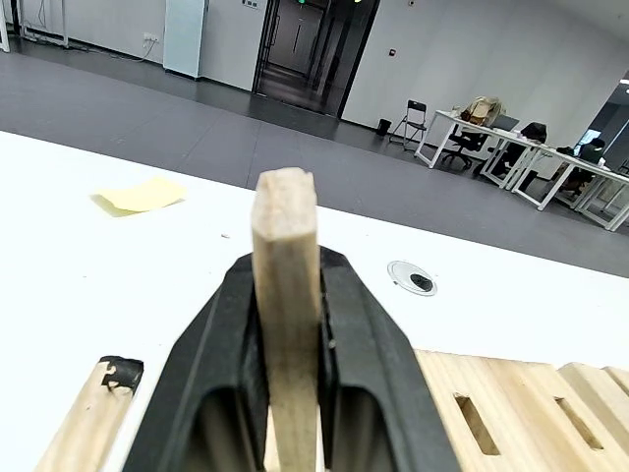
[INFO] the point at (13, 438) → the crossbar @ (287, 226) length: 18.7 cm
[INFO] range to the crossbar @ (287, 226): 5.8 cm
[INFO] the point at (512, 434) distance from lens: 17.1 cm
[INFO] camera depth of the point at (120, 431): 15.4 cm
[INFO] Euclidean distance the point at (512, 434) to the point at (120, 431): 21.5 cm
